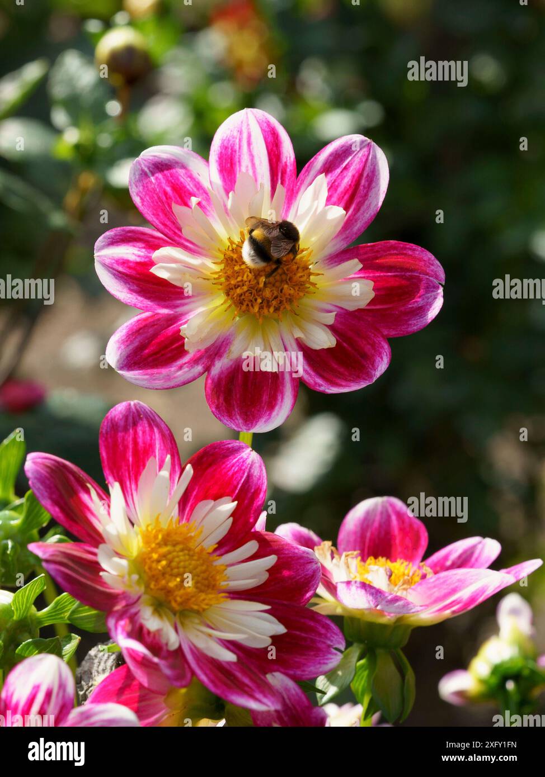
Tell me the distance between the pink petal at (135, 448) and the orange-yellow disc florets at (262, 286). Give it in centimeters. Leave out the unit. 6.0
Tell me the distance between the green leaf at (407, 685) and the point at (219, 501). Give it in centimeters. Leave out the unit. 7.1
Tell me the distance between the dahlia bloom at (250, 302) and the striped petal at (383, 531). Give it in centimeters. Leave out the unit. 7.5
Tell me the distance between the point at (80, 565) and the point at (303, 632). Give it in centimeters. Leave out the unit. 5.8
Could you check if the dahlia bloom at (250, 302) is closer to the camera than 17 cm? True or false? false
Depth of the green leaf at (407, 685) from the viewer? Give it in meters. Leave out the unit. 0.363
